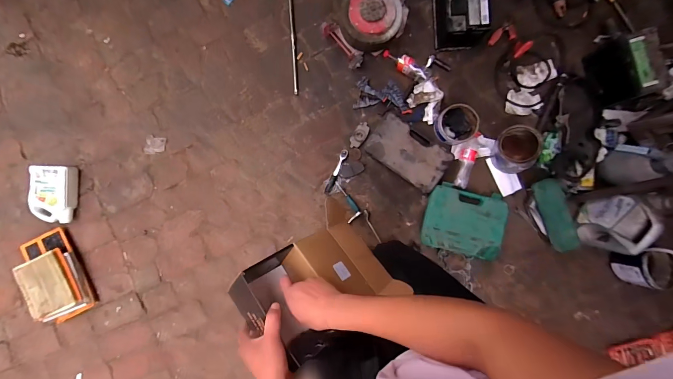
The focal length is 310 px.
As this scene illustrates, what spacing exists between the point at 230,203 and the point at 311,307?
936 millimetres

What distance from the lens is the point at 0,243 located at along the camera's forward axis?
1349 millimetres

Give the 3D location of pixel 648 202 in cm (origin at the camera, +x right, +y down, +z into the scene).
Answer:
(101.3, 4.1, 102.4)

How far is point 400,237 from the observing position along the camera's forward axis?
1304 mm

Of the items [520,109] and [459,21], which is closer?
[459,21]

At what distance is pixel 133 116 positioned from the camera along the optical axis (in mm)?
1312

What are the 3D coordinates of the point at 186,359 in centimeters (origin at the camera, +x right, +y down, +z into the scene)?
(-64.5, 73.3, 133.6)

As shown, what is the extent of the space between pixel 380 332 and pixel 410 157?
0.916m

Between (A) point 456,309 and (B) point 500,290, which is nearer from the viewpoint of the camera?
(A) point 456,309

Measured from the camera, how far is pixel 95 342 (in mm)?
1332

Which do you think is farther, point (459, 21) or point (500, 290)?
point (500, 290)

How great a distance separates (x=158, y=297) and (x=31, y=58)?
1124 millimetres

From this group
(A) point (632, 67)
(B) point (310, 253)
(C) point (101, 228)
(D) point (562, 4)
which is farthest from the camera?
(C) point (101, 228)

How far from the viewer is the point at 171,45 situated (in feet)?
4.234

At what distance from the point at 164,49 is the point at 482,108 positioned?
1.336m

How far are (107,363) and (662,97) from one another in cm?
249.0

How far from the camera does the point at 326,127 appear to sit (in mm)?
1310

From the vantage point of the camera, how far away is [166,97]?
130.0cm

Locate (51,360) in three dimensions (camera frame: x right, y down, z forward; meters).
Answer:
(-1.236, 0.742, 1.340)

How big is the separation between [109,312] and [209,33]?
1.259 meters

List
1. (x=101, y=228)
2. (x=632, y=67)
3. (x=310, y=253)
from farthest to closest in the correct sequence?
(x=101, y=228)
(x=632, y=67)
(x=310, y=253)

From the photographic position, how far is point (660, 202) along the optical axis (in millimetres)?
994

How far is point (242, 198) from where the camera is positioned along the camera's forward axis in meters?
1.319
